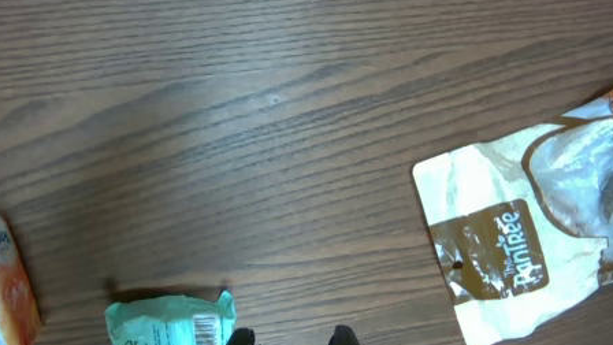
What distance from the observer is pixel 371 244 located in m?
0.313

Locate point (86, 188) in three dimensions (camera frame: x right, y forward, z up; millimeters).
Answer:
(-134, 260, -9)

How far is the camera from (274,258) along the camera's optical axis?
29.5 centimetres

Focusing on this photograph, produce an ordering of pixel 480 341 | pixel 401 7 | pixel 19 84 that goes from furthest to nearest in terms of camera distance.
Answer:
pixel 480 341, pixel 401 7, pixel 19 84

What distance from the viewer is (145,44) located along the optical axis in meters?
0.264

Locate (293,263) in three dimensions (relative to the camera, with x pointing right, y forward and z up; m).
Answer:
(-0.009, 0.299, -0.062)

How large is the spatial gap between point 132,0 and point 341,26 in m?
0.131

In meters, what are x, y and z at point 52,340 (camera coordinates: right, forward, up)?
(-0.159, 0.261, -0.105)

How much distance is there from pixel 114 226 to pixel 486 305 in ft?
0.890

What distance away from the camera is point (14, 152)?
9.77 inches

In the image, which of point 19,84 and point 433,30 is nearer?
point 19,84

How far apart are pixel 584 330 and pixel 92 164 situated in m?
0.396

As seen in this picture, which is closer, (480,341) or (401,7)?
(401,7)

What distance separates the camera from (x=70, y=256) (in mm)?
260

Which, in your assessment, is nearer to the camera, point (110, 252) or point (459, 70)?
point (110, 252)

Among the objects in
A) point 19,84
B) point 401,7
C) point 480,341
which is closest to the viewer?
point 19,84

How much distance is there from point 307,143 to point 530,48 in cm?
17.8

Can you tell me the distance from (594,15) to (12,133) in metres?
0.405

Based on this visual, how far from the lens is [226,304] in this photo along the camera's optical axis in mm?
279

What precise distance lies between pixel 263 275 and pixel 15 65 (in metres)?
0.197

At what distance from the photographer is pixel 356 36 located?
0.299 m

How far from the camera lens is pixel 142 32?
26.3 centimetres

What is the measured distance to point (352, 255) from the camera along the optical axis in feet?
1.018
